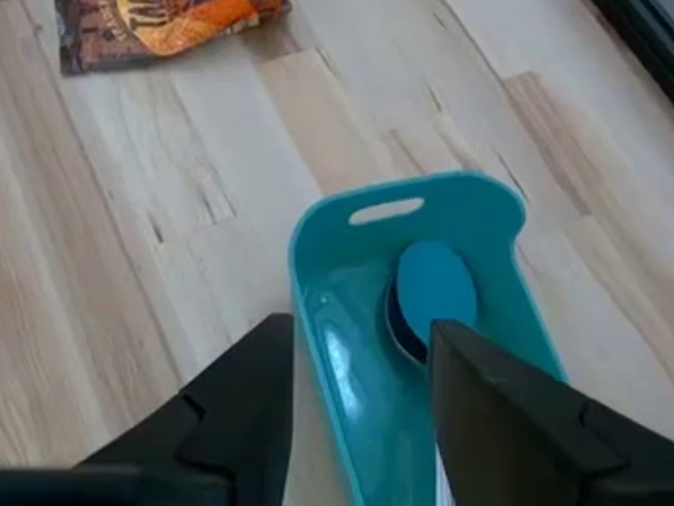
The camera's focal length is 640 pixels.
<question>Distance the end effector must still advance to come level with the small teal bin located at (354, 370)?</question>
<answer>0.15 meters.</answer>
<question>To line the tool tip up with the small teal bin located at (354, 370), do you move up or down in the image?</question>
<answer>Down.</answer>
